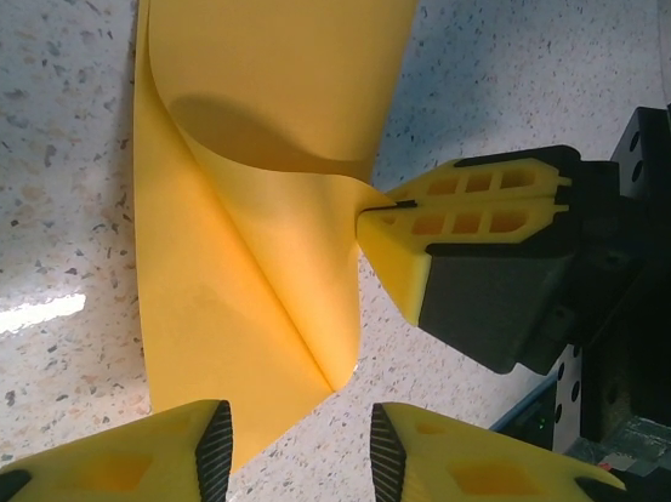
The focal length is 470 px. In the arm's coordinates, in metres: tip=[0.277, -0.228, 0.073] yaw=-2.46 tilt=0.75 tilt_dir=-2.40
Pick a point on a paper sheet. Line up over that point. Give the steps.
Paper sheet: at (268, 58)
Where the gripper would land: (155, 302)
Offset right in the picture ~ 0.043 m
Offset up in the picture ~ 0.063 m
Picture right, in the arm's axes = (cos(yaw), sin(yaw)) = (cos(-2.46), sin(-2.46)) = (-0.777, -0.630)
Picture up, in the arm's axes = (-sin(yaw), cos(yaw)) = (0.630, -0.777)
Move = offset right * picture right + offset up * picture up = 0.043 * (-0.777, -0.630) + 0.063 * (0.630, -0.777) = (0.006, -0.076) m
Goal = tip + move = (0.277, -0.228) + (0.006, -0.076) = (0.283, -0.304) m
Distance to move = sqrt(0.006**2 + (-0.076)**2) = 0.076 m
Lined up already (within 0.02 m)? 0.076 >= 0.02, so no
